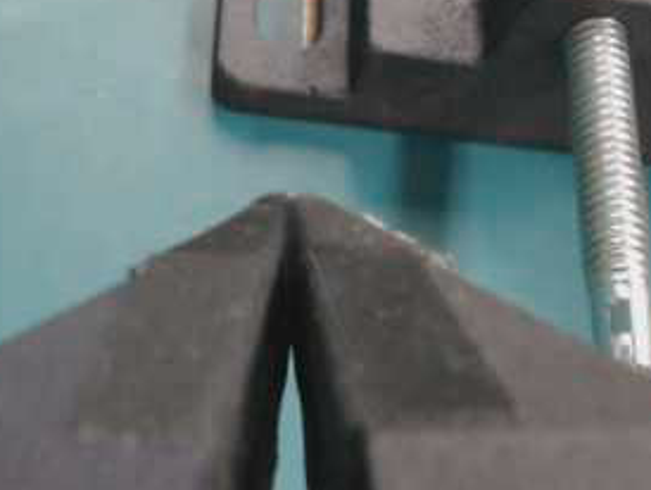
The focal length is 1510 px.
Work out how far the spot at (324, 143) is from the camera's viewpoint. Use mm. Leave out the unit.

358

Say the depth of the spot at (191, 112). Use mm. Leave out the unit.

356

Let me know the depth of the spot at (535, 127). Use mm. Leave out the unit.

363

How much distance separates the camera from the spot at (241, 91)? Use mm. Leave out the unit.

353

